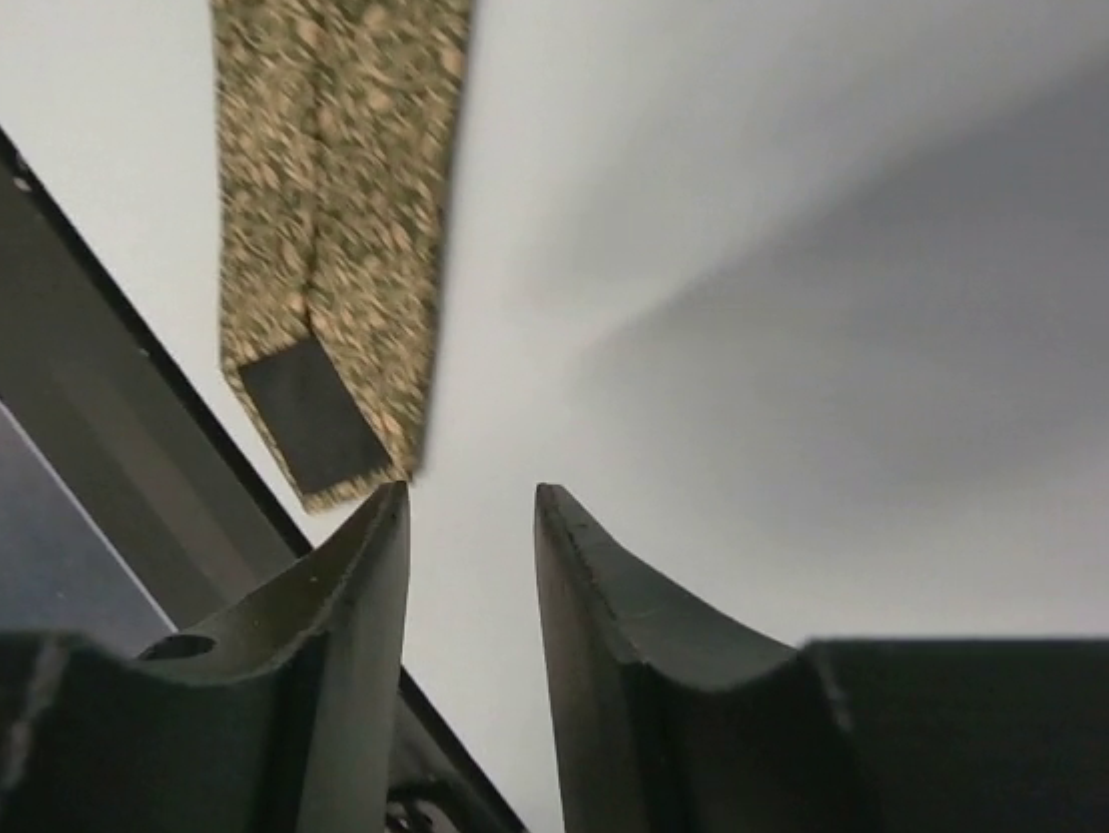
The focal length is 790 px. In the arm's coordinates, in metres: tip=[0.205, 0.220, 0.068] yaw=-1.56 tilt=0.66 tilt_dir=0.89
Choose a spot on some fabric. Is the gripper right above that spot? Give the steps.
Fabric: at (341, 19)
Where the gripper would land: (591, 367)
Gap right in the picture ≈ -0.064 m
Gap up in the picture ≈ 0.078 m
Picture right, in the arm's axes = (cos(yaw), sin(yaw)) = (cos(-1.56), sin(-1.56)) = (0.011, -1.000)
Picture up, in the arm's axes = (-sin(yaw), cos(yaw)) = (1.000, 0.011)
Move = gap right × picture right + gap up × picture up = -0.064 × (0.011, -1.000) + 0.078 × (1.000, 0.011) = (0.077, 0.065) m
New position = tip + move = (0.205, 0.220) + (0.077, 0.065) = (0.282, 0.285) m
Length of the move = √(0.077² + 0.065²) = 0.101 m
Lined up (within 0.02 m)? 0.101 ≥ 0.02, so no
